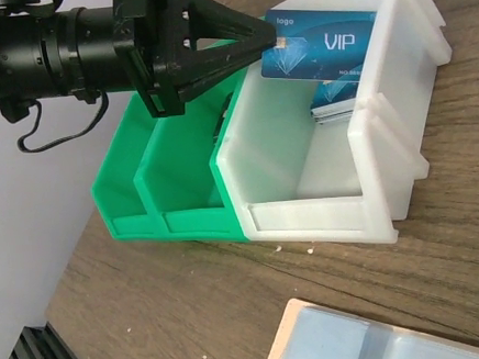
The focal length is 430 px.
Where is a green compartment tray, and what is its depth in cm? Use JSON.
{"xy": [158, 187], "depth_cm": 40.5}
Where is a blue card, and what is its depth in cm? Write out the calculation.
Location: (321, 44)
Edges: (317, 79), (319, 11)
Size in the image = √((319 - 317)² + (79 - 11)²) = 68 px
Real size ≈ 4.7 cm
Depth = focal length · real size / size in the image = 430 · 4.7 / 68 = 29.7 cm
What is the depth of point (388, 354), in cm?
23.2
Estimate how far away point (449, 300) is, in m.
0.231
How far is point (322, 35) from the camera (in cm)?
29.8
